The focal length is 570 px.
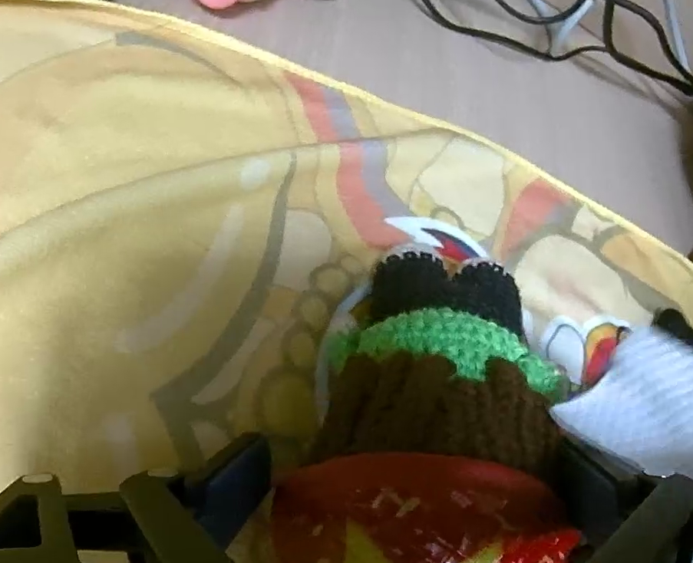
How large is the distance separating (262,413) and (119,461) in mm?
45

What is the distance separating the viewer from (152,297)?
164 mm

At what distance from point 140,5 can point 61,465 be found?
18.2cm

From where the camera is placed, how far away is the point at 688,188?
0.379 meters

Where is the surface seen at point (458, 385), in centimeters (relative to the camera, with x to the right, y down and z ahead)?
(2.5, 2.3, 12.4)

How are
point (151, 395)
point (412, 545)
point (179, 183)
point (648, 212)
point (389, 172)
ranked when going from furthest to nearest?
point (648, 212) > point (389, 172) > point (179, 183) > point (151, 395) > point (412, 545)

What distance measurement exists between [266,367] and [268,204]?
0.058 meters

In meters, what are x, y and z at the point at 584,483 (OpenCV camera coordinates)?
(0.048, 0.041, 0.104)

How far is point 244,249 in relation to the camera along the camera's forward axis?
186 mm

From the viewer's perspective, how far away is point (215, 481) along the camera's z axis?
108 mm

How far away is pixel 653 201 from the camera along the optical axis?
13.35 inches

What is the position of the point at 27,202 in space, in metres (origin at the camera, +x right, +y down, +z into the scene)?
(-0.099, -0.025, 0.157)

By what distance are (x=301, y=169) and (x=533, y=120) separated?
166 mm

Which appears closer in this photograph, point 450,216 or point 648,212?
point 450,216

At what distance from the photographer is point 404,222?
8.75 inches

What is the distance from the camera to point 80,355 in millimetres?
147

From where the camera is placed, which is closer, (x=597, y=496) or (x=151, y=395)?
(x=597, y=496)

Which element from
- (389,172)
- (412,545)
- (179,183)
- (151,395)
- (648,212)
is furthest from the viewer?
(648,212)

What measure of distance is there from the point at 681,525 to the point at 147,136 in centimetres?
18.8

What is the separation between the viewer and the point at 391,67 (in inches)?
10.50

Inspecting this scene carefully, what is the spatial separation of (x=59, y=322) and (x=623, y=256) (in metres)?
0.271

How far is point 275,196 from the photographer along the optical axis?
19.9 centimetres

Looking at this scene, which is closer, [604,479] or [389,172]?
[604,479]
